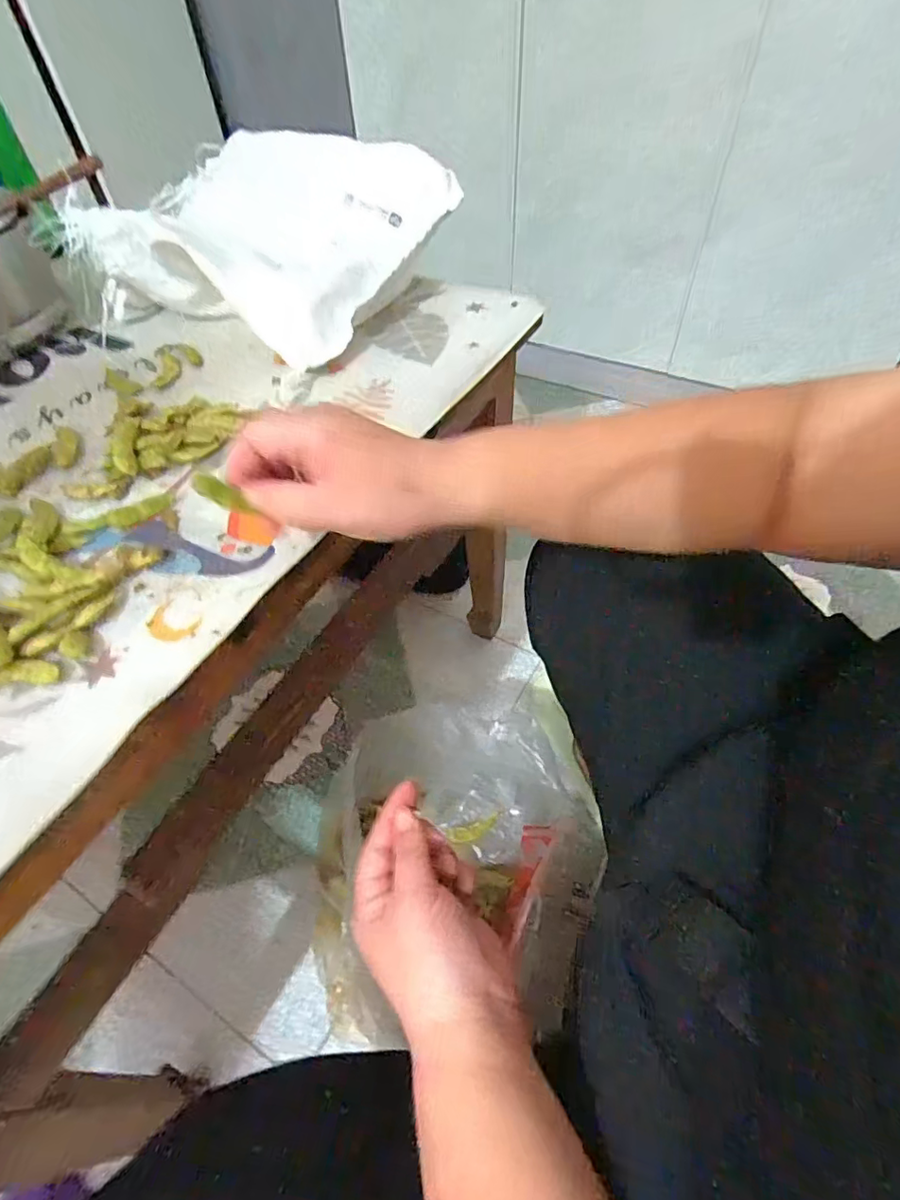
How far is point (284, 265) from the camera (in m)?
0.486
